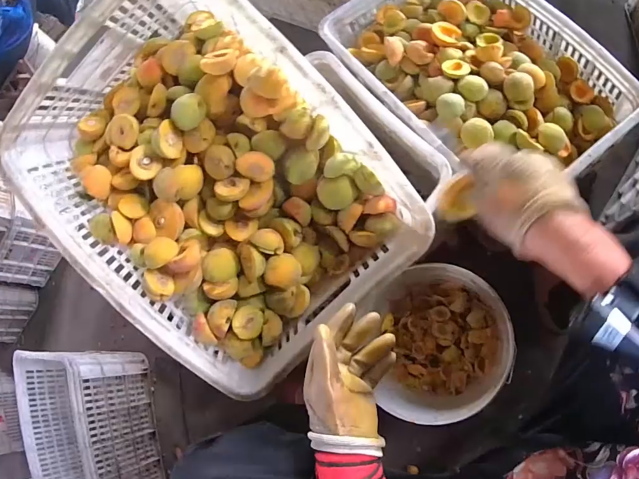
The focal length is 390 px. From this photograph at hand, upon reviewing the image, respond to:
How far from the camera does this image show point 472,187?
1.115ft

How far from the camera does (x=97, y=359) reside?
2.750 ft

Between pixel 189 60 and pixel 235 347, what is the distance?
41.1cm

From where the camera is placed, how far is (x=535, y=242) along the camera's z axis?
0.28 meters

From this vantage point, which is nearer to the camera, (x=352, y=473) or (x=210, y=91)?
(x=352, y=473)

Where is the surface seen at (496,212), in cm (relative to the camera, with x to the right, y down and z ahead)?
(15.1, -2.5, 31.4)

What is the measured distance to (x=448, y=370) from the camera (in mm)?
661

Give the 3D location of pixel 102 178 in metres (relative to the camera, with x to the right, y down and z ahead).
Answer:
(-0.320, -0.092, 0.502)

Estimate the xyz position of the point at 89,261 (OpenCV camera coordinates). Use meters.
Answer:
(-0.300, 0.021, 0.442)

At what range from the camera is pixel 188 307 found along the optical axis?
53.1 cm

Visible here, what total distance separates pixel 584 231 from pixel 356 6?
61.4 centimetres

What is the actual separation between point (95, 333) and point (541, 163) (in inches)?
50.41

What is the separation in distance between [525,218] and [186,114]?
0.42m

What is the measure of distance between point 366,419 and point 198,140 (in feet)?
1.30

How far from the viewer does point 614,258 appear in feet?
0.81

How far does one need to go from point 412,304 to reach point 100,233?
555mm

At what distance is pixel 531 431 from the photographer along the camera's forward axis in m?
0.36

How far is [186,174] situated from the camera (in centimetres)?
50.9

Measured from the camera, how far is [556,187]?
27.6 cm

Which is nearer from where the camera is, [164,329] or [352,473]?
[352,473]
